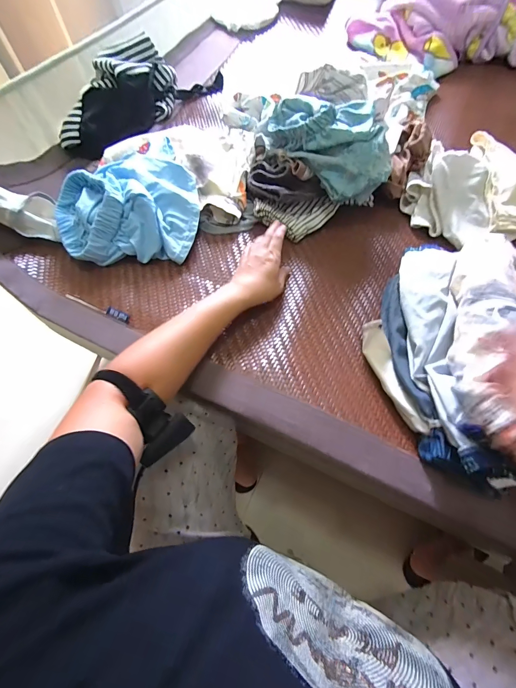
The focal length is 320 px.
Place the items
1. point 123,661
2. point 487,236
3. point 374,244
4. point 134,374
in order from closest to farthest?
point 123,661, point 134,374, point 487,236, point 374,244

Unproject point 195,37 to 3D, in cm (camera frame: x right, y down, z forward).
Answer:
(-17.6, -86.7, 89.3)

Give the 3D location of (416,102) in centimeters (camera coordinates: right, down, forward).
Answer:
(36.4, -55.4, 72.7)

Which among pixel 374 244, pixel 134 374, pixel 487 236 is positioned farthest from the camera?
pixel 374 244

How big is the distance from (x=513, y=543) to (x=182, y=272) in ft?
1.976

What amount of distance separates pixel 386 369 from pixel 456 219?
328 millimetres

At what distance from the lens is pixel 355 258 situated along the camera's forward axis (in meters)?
0.556

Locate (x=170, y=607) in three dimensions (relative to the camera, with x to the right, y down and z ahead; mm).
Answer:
(-53, 160, 192)

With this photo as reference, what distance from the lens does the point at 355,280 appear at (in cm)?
53.3

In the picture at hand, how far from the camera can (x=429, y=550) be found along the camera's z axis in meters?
0.660

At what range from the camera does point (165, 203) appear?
1.721ft

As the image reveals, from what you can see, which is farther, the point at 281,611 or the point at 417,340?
the point at 417,340

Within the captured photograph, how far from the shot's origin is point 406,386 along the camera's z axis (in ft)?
1.350

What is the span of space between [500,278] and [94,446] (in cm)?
51.3

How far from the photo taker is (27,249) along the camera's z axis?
0.521 meters

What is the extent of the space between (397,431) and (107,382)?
0.356 meters

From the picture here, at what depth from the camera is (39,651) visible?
0.472 feet

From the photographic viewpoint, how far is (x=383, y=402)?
0.429 m

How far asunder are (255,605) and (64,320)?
0.440m

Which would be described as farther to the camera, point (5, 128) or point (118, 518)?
point (5, 128)

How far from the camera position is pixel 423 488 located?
369mm

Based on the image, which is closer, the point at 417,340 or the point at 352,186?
the point at 417,340

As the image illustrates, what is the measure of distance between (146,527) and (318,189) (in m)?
0.586
